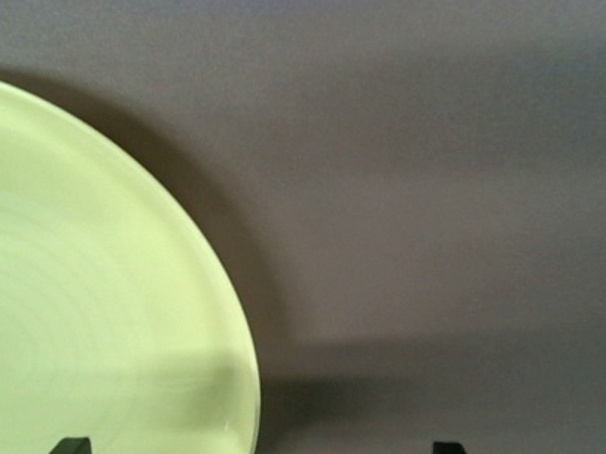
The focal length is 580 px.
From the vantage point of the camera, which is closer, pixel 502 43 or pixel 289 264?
pixel 502 43

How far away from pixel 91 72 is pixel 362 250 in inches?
3.56

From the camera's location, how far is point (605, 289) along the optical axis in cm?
16.9

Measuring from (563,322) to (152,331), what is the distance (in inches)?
4.96

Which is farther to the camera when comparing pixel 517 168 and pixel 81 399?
pixel 81 399

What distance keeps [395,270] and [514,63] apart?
0.214ft

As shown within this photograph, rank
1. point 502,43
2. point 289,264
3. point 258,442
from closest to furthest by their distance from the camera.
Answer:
point 502,43 → point 289,264 → point 258,442

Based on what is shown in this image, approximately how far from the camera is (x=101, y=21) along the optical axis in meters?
0.154

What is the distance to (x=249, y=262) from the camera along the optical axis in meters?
0.173

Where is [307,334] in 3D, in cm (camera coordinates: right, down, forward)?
(0.1, 3.4, 17.9)

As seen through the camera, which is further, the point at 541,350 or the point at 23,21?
the point at 541,350

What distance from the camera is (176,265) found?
0.171 m

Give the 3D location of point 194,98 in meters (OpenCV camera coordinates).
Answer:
(-0.030, -0.035, 0.159)

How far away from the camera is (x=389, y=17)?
0.491 ft

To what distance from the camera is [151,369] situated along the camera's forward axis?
182 millimetres

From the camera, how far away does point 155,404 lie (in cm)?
18.6

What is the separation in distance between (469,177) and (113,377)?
0.126 metres

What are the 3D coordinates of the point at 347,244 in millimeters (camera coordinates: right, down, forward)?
(13, 5, 169)

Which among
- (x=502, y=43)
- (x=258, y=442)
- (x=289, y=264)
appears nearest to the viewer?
(x=502, y=43)

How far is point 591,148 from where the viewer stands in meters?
0.157

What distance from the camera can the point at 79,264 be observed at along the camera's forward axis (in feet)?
0.569

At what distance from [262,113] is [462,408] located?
11.2 centimetres

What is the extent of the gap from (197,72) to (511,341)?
0.122 m
